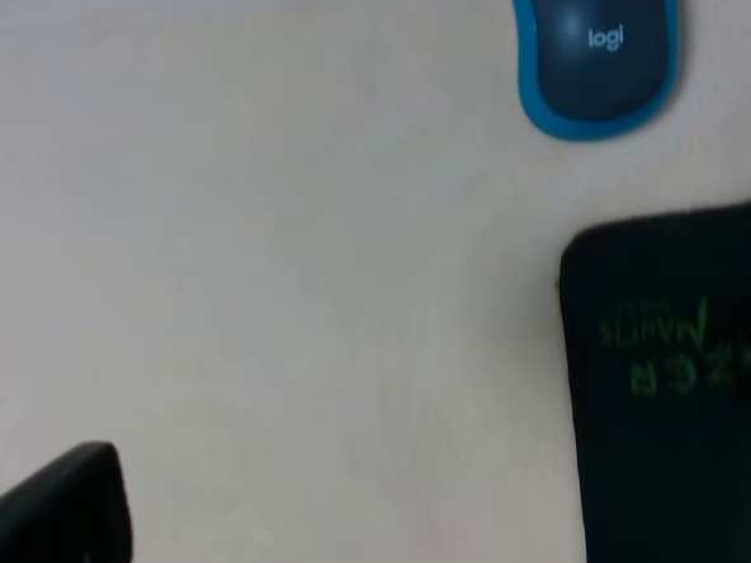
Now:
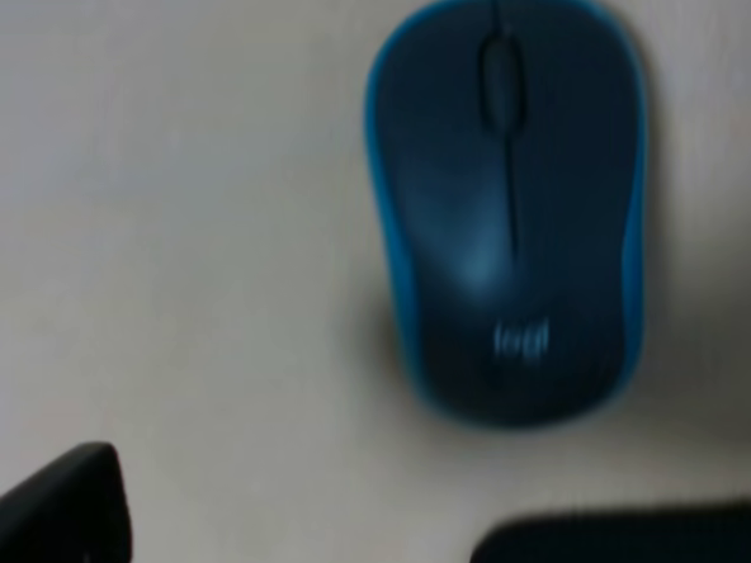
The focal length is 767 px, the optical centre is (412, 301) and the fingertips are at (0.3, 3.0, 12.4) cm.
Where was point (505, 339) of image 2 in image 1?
[595, 39]
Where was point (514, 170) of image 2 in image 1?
out of view
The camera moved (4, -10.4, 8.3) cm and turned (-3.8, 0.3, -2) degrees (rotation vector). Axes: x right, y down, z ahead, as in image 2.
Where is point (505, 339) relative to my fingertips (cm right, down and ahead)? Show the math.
Same point in image 1: (595, 39)
Lens distortion: small
With the camera's turn undone = (595, 39) rotated by (3.8, -0.3, 2) degrees = (605, -12)
Disparity in y = -12 - 339 = -351 px
Pixels from centre = -12 - 301 = -313 px
Depth = (focal length * move down - pixels from centre * move ahead) / disparity = (767 * (-10.4) - (-313) * 8.3) / (-351) = (-7976.8 - (-2597.9)) / (-351) = -5378.9 / (-351) = 15.3 cm
Right of the camera = (x - centre x) * depth / focal length = (505 - 412) * 15.3 / 767 = 1.9 cm
Down from the camera = (y - centre y) * depth / focal length = (339 - 301) * 15.3 / 767 = 0.8 cm
Offset = (right, down, depth) - fingertips = (1.9, 0.8, 15.3) - (0.3, 3.0, 12.4) = (1.6, -2.2, 2.9) cm
Would closing now pinch that exact spot? no
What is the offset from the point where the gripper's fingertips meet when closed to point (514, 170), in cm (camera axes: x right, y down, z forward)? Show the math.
Same point in image 1: out of view, so can't triangulate
Estimated depth ~ 15.0 cm
Right of the camera = (x - centre x) * depth / focal length = (514 - 412) * 15.0 / 767 = 2.0 cm
Down from the camera = (y - centre y) * depth / focal length = (170 - 301) * 15.0 / 767 = -2.6 cm
Offset = (right, down, depth) - fingertips = (2.0, -2.6, 15.0) - (0.3, 3.0, 12.4) = (1.7, -5.6, 2.6) cm
Would closing now pinch that exact spot? no
